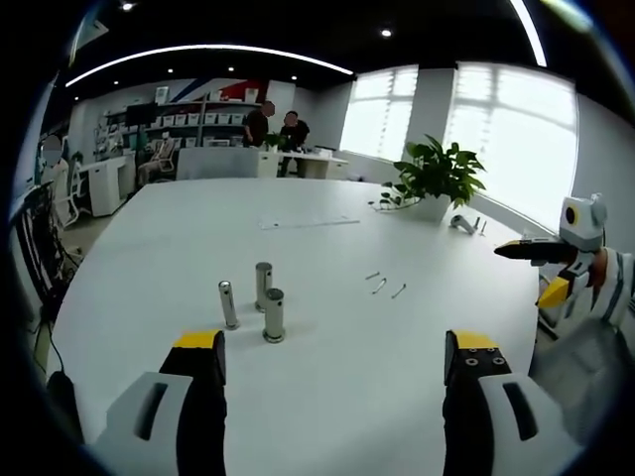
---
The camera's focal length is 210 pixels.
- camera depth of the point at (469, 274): 44 centimeters.
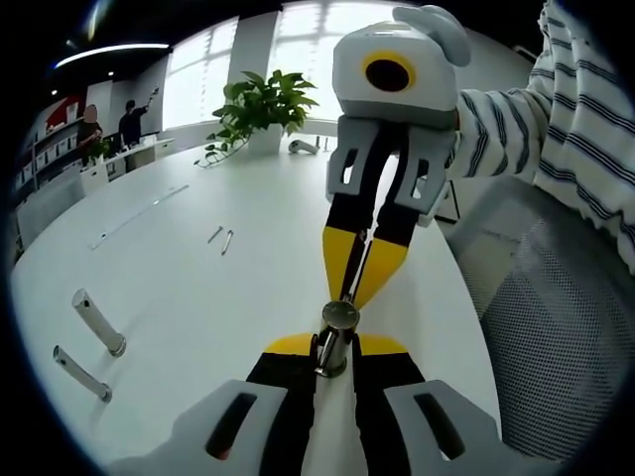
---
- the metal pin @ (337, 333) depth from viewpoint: 10 centimeters.
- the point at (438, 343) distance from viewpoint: 16 centimeters.
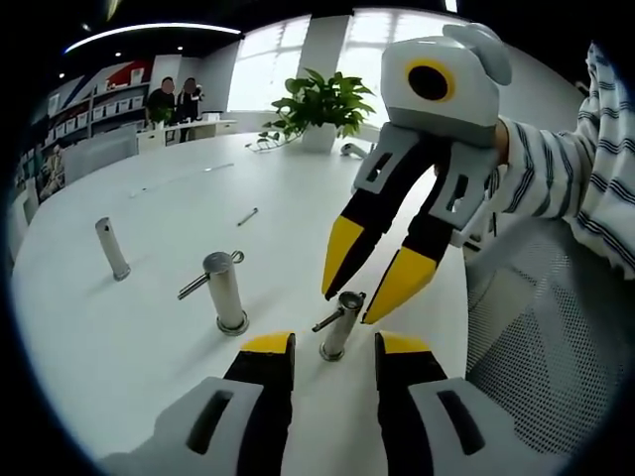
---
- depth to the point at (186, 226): 23 centimeters.
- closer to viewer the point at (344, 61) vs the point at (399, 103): The point at (399, 103).
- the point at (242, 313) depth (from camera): 14 centimeters.
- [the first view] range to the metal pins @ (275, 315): 19 centimeters.
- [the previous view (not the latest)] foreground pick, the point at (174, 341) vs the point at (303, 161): The point at (174, 341).
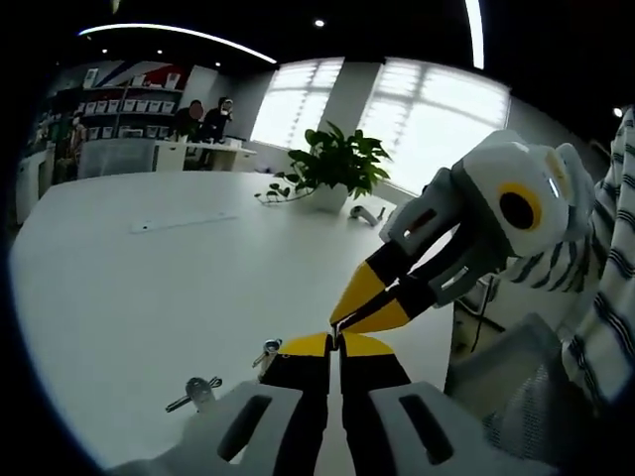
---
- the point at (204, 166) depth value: 329 centimeters.
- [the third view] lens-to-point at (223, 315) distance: 13 centimeters.
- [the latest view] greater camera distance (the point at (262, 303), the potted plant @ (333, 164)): The potted plant @ (333, 164).
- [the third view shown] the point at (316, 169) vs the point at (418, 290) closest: The point at (418, 290).
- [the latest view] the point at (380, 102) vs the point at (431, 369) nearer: The point at (431, 369).
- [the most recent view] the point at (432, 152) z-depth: 203 centimeters.
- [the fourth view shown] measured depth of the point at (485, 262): 12 centimeters.
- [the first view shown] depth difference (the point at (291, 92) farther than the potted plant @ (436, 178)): 375 centimeters.
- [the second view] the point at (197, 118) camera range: 237 centimeters.
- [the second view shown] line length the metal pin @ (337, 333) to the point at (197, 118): 369 centimeters.
